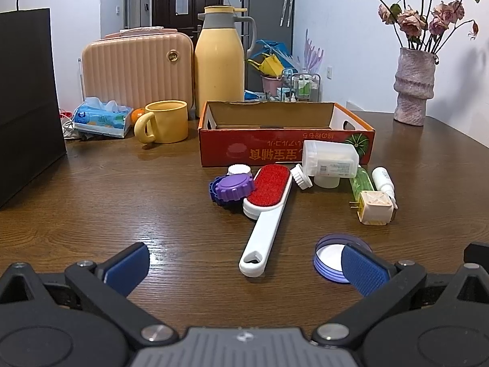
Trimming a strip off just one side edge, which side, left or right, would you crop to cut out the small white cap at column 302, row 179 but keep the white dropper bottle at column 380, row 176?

left

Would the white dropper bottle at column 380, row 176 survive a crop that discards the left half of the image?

yes

